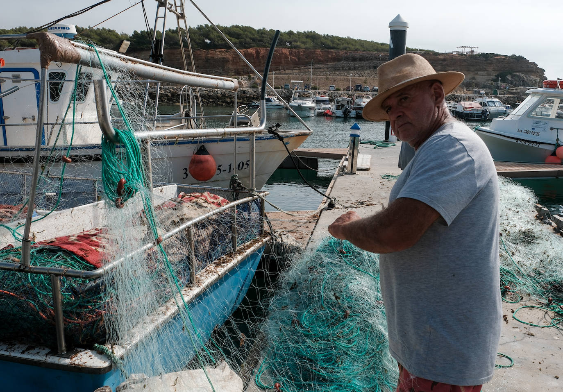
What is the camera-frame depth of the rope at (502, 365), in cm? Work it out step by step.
Opposite edges: (495, 364), (513, 364)
True size across the line of sight: about 14.0 cm
Apparent size = 513 - 495 = 18 px
Focal length: about 430 px
Depth = focal length * true size / apparent size = 430 * 14.0 / 18 = 334.4 cm
